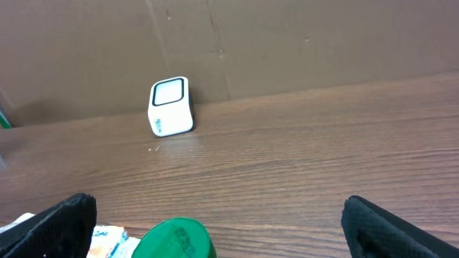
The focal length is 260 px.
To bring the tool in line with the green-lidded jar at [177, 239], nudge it left.
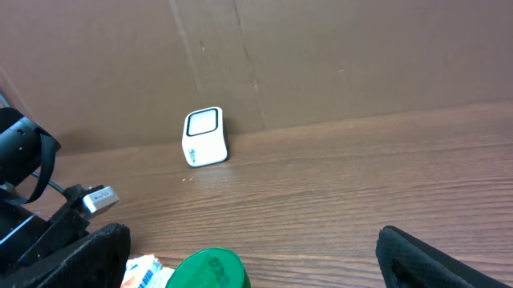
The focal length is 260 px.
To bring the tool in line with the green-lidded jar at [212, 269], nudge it left.
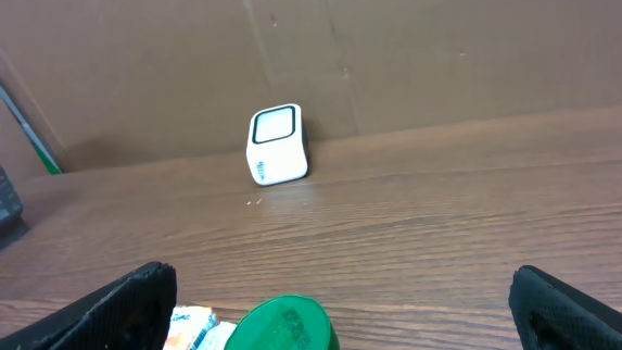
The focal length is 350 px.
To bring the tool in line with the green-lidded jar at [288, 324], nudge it left.
